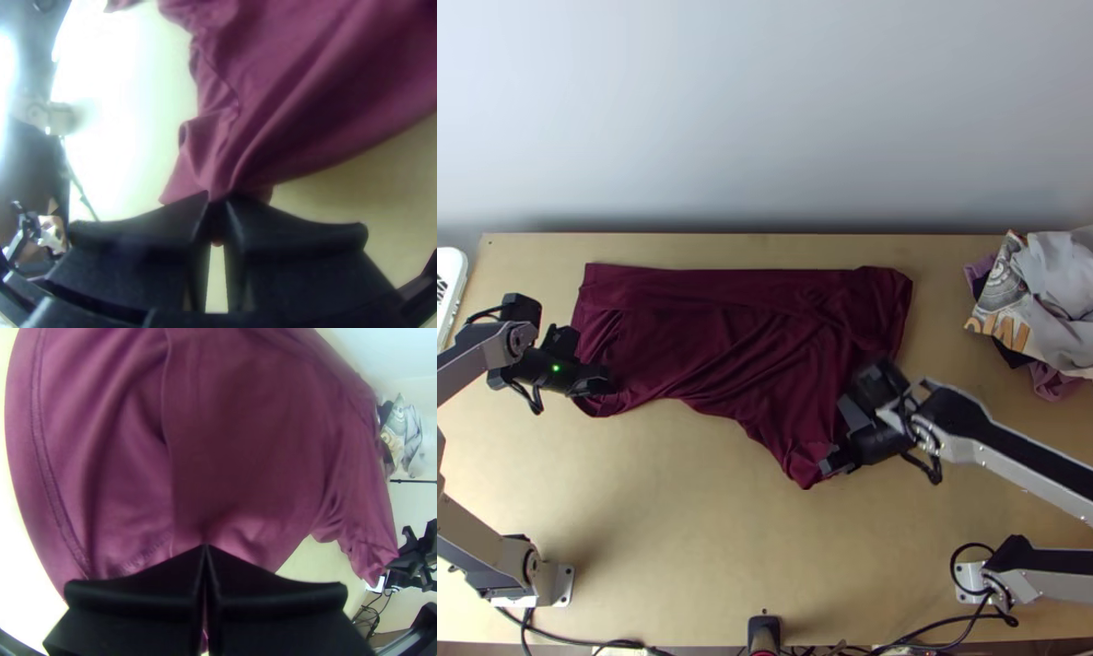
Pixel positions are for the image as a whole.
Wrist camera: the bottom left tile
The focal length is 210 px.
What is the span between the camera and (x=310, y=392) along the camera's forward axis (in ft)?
0.640

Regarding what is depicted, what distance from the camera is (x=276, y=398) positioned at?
159 millimetres

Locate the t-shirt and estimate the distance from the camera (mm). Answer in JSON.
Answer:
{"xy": [249, 436], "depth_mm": 139}

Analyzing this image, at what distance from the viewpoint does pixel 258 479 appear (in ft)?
0.453

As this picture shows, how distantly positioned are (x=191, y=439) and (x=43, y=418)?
0.271 ft

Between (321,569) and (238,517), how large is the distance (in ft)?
0.617

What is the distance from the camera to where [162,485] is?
0.362ft

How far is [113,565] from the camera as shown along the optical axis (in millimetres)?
94

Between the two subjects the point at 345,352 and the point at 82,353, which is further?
the point at 345,352

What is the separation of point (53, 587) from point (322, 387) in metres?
0.314

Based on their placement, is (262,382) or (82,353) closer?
(82,353)

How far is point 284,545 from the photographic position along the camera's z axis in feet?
0.470

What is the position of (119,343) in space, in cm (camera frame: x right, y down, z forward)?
(-5.6, -8.8, 9.0)

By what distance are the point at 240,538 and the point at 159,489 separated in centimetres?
5.7

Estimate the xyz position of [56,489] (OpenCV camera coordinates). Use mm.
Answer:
(-75, -2, 76)

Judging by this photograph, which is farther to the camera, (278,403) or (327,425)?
(327,425)

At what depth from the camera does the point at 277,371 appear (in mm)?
166

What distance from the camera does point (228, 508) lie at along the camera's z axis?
12.4cm
